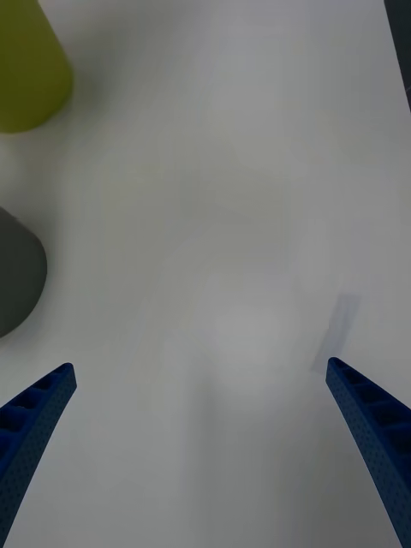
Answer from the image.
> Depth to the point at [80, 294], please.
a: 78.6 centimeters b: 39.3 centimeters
b
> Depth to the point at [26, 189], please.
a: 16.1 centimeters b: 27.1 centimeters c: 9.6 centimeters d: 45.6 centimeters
d
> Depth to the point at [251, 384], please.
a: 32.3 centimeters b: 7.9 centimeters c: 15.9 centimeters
a
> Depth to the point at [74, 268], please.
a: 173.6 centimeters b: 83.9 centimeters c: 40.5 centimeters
c
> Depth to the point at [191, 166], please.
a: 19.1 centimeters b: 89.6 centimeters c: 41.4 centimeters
c
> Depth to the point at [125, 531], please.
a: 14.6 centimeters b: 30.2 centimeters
b
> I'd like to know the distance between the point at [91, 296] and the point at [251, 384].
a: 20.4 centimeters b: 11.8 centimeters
a
